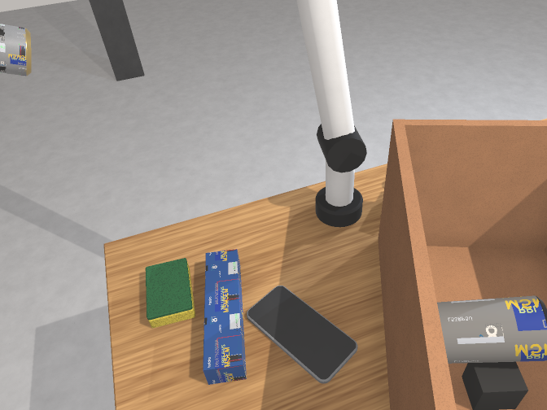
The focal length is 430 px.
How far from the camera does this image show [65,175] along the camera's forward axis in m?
2.080

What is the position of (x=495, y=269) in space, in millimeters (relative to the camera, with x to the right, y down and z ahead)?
(324, 95, 618)

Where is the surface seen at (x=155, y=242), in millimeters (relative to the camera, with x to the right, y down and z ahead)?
(-193, 61, 720)

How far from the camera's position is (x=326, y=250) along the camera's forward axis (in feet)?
2.220

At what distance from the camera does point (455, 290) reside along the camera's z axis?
0.597m

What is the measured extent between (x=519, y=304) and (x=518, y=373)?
0.272ft

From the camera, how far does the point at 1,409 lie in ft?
4.119

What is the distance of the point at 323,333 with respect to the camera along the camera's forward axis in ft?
1.835

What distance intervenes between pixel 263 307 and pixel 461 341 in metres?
0.261

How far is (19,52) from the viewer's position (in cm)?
48.7

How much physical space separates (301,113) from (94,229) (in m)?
1.203

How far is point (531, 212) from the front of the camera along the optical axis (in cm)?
59.3

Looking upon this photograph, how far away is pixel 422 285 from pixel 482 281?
0.314 meters

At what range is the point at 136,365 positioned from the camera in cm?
55.8

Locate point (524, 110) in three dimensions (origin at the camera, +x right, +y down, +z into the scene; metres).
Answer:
(1.315, -0.497, 2.209)

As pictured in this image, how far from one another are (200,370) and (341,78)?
411 mm

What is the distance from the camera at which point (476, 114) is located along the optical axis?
2.214 meters

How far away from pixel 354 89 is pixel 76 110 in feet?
5.324
